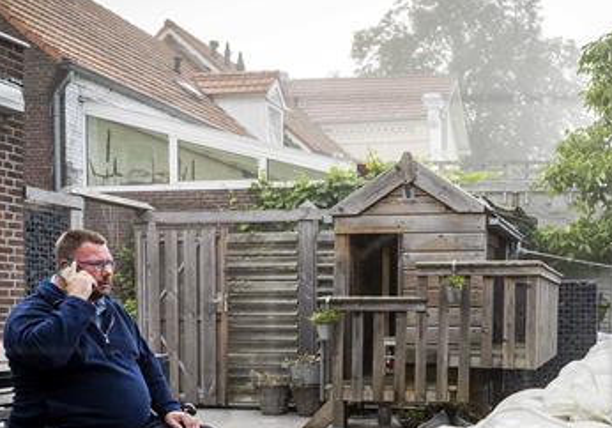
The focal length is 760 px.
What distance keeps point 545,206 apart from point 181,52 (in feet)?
6.68

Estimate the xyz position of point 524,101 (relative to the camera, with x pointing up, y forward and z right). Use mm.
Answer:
(250, 1679, 487)

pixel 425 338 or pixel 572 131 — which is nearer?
pixel 572 131

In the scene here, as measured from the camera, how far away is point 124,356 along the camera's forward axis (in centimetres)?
284

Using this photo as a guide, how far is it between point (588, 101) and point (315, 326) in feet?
15.7

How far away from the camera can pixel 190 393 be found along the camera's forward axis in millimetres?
6943

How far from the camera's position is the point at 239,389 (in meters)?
6.94

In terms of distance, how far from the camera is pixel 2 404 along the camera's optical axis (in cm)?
298

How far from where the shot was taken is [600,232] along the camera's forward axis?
14.8 ft

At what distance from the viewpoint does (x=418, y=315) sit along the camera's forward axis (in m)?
4.61

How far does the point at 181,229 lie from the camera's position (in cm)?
710

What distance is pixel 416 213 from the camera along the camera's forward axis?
5.60m

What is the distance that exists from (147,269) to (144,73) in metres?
2.09

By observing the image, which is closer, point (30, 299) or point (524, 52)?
point (524, 52)

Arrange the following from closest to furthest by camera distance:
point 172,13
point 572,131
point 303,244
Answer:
point 172,13 → point 572,131 → point 303,244

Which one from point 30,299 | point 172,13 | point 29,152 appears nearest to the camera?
point 172,13

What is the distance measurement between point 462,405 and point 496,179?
8.96ft

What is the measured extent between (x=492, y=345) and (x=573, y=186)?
1.77 meters

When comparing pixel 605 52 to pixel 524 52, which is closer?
pixel 524 52

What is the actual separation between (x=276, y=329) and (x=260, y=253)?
0.71 m

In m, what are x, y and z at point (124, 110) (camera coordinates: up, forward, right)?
(0.88, 7.30, -1.55)

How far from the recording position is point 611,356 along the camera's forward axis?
12.8 ft

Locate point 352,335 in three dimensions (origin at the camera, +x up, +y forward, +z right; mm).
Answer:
(-759, 4733, 298)
